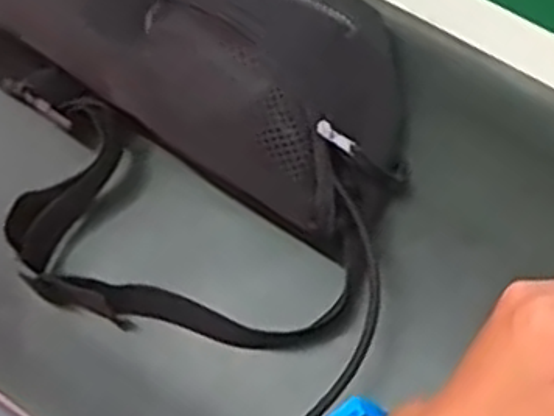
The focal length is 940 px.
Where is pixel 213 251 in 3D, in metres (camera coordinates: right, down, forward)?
(-0.034, 0.024, 0.567)

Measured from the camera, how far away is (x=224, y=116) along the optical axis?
0.499 m

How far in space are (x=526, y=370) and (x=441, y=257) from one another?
128mm

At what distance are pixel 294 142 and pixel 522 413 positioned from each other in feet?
0.570

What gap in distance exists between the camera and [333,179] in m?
0.487

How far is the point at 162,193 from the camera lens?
1.864ft

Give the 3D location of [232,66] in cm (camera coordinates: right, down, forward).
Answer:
(-2.2, -7.3, 49.3)

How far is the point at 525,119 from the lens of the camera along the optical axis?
0.528 meters

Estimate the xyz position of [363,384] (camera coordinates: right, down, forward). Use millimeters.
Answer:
(49, 97, 533)

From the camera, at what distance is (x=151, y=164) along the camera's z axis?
567 millimetres

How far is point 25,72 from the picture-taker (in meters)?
0.591

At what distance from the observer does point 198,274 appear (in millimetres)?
566

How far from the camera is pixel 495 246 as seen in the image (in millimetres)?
518

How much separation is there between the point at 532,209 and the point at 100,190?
0.248 m

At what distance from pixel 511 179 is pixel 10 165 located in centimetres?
29.0

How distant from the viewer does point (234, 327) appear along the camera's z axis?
0.517 meters

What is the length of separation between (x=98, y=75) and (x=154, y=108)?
4.0 cm

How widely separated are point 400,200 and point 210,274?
11.9 cm
